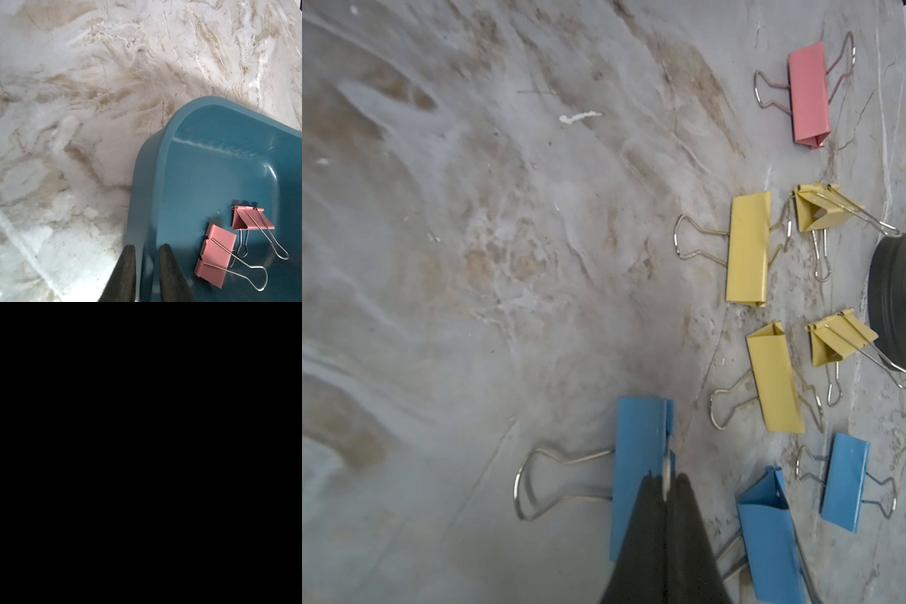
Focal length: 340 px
[request] Please report the distance between the lens and the spot at column 303, row 156. (in cm) Tell me briefly.
[reply] 10.1 centimeters, roughly.
[request] Let me know whether the blue binder clip at column 640, row 445 is farther from the camera than 5.3 centimeters.
[reply] Yes
[request] distance from the blue binder clip at column 640, row 445 to the spot at column 580, row 554 (cm)? Tell me briefly.
[reply] Estimated: 5.2 centimeters.
